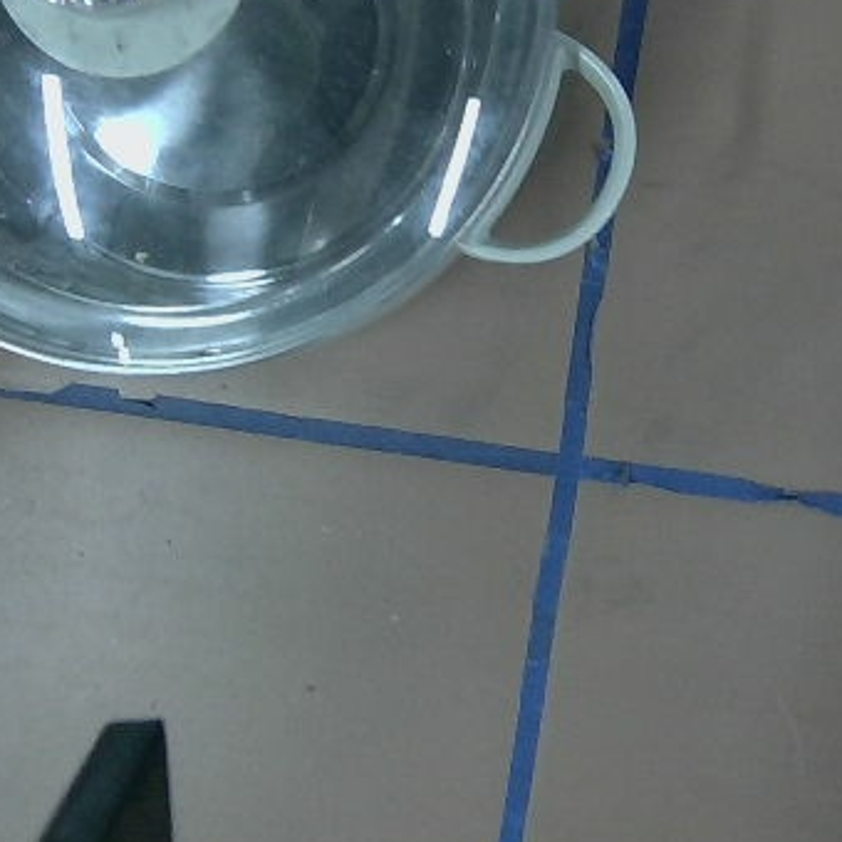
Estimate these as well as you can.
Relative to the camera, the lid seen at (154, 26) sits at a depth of 11.7 inches.
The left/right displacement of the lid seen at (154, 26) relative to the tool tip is 3.2 inches left.
